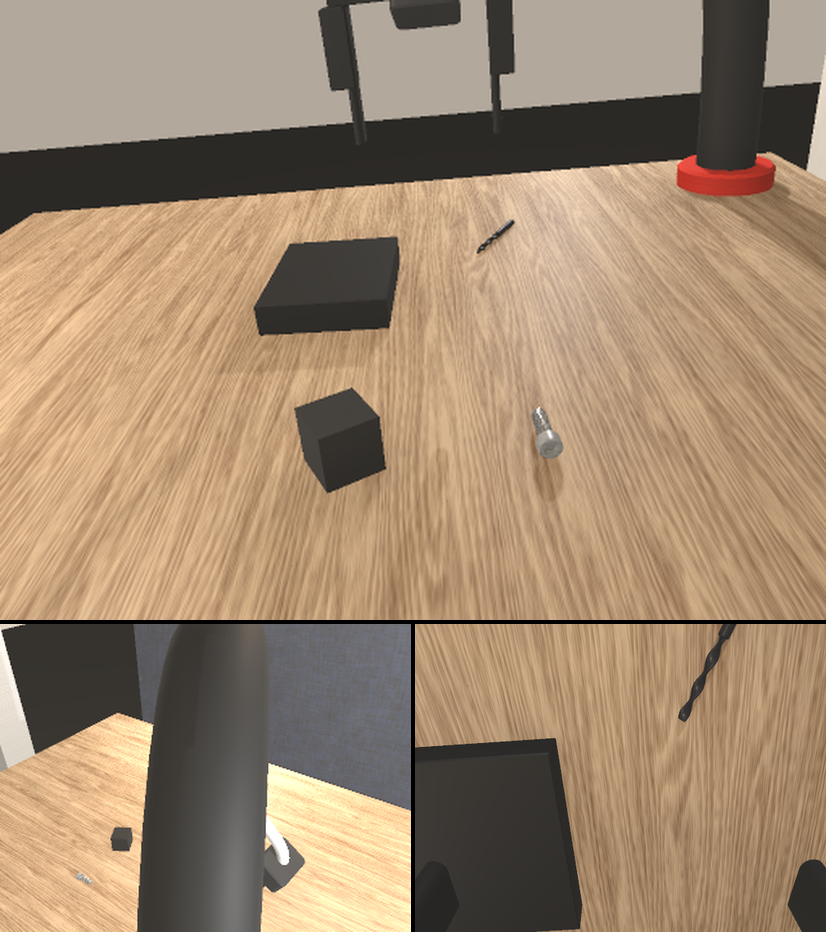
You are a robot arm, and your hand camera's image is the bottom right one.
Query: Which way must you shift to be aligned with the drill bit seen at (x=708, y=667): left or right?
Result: right
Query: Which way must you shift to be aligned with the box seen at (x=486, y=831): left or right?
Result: left
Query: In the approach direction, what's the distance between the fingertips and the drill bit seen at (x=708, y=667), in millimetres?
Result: 102 mm
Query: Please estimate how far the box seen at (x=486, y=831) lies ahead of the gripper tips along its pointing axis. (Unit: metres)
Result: 0.08 m
